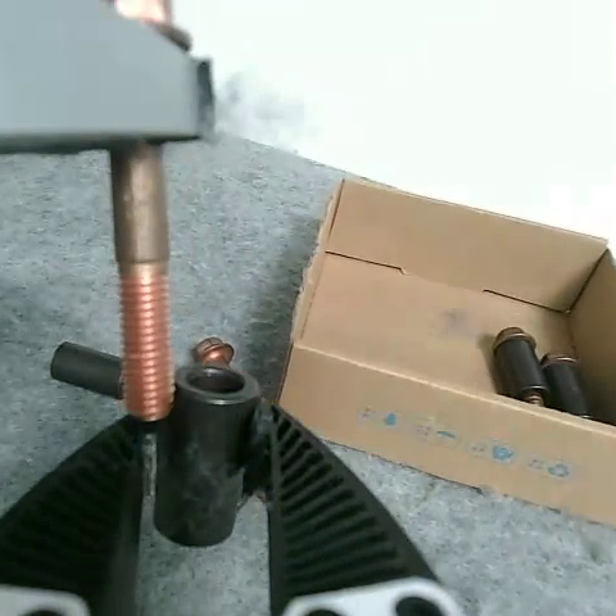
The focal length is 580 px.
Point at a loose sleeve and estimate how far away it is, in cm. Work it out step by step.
Position in the image: (87, 367)
Opposite edges: (84, 388), (95, 351)
Apparent span = √((95 − 84)² + (388 − 351)²) = 39 px
True span ≈ 1.7 cm
Depth = focal length × true span ÷ apparent span = 580 × 1.7 ÷ 39 = 25.3 cm
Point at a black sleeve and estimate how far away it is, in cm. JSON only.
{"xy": [200, 494], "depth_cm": 11.6}
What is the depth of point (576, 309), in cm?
33.6
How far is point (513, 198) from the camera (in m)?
0.422
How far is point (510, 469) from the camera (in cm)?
23.4
